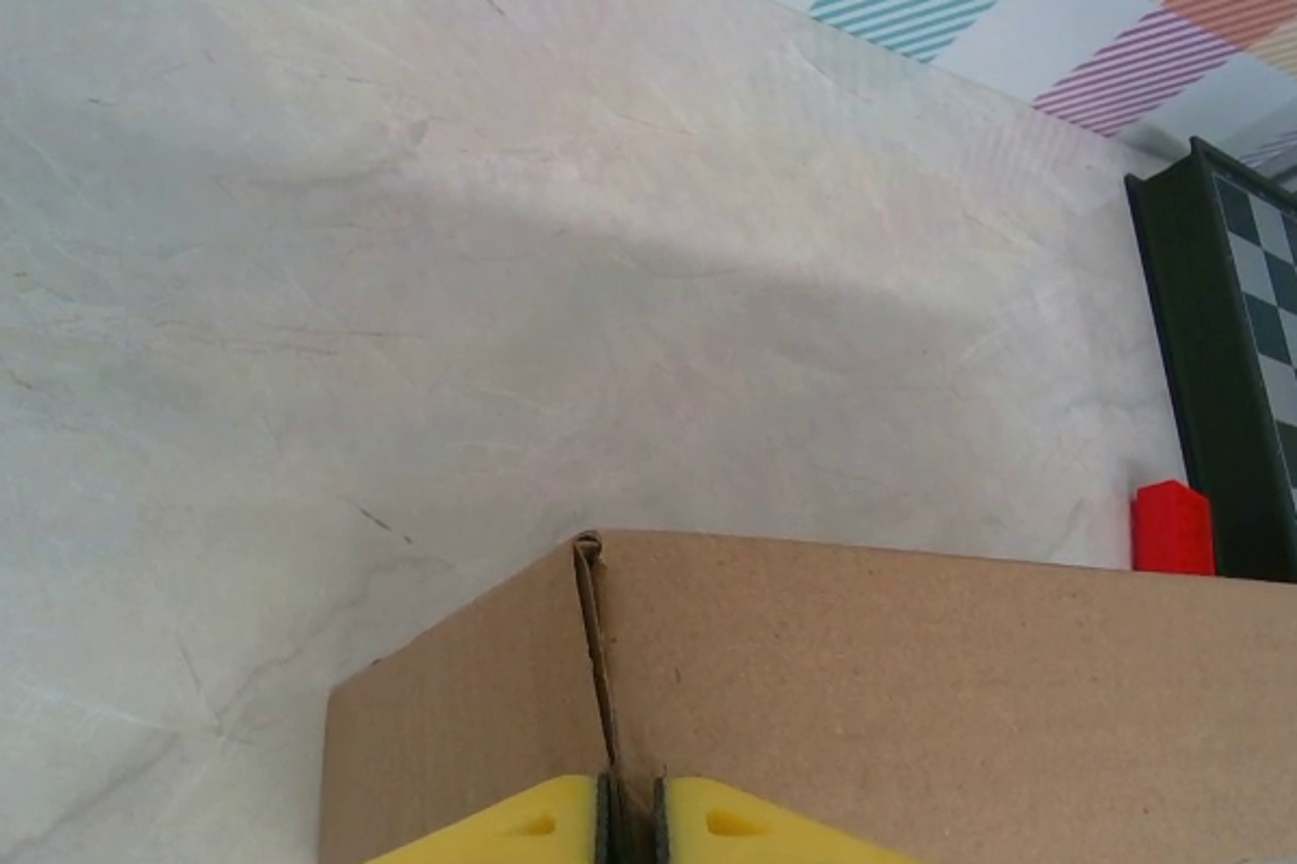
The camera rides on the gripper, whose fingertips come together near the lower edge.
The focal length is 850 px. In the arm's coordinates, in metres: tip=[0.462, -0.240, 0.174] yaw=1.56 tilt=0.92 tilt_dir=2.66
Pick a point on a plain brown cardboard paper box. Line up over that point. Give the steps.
Plain brown cardboard paper box: at (1066, 735)
Going straight down, the gripper lands at: (391, 816)
Offset right in the picture ≈ 0.080 m
Offset up in the picture ≈ 0.012 m
Picture right, in the arm's axes = (cos(yaw), sin(yaw)) = (cos(1.56), sin(1.56)) = (0.011, 1.000)
Picture up, in the arm's axes = (-sin(yaw), cos(yaw)) = (-1.000, 0.011)
Move = offset right × picture right + offset up × picture up = 0.080 × (0.011, 1.000) + 0.012 × (-1.000, 0.011) = (-0.011, 0.080) m
Target = tip + move = (0.462, -0.240) + (-0.011, 0.080) = (0.451, -0.160) m
Length of the move = √((-0.011)² + 0.080²) = 0.081 m
Lined up before the move (within 0.02 m)? 0.081 ≥ 0.02, so no
